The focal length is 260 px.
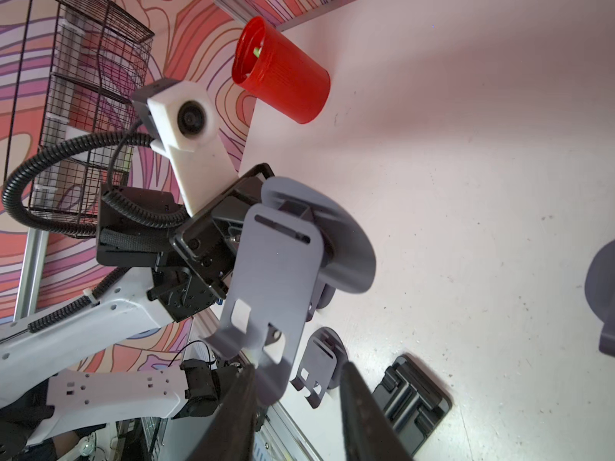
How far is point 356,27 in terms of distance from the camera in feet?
1.578

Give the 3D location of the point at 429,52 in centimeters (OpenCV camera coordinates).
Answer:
(17.4, -23.7, 37.4)

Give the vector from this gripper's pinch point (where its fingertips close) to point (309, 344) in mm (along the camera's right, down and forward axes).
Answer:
(5, 125, 332)

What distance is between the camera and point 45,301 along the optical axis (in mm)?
561

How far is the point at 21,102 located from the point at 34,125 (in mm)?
38

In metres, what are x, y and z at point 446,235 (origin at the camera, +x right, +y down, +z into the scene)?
(0.172, 0.006, 0.326)

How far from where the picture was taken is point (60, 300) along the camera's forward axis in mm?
578

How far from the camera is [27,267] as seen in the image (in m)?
0.507

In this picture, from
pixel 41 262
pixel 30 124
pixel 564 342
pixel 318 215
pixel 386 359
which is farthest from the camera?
pixel 41 262

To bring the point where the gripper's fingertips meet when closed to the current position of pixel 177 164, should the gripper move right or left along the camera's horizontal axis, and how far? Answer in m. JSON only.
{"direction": "left", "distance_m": 0.088}

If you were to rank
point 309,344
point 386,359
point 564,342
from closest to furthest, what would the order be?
point 564,342
point 386,359
point 309,344

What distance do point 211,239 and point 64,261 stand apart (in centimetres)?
60.6

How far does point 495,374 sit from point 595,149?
224 millimetres

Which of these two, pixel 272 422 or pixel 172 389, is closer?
pixel 172 389

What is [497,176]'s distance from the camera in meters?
0.297

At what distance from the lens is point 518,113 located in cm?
29.2

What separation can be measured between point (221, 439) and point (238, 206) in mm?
135

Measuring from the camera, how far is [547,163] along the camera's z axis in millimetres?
270

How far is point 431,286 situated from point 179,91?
1.067 ft

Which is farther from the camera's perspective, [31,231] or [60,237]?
[60,237]

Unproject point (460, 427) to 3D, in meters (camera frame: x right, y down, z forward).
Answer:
(0.168, 0.202, 0.289)

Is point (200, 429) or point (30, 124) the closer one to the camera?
point (30, 124)

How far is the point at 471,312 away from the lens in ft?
0.974

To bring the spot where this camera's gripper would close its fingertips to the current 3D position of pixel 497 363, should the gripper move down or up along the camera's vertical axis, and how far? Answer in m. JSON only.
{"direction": "down", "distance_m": 0.079}

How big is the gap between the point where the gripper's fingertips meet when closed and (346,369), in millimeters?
17

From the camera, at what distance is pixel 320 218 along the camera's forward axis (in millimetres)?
137

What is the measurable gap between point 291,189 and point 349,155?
0.335 m
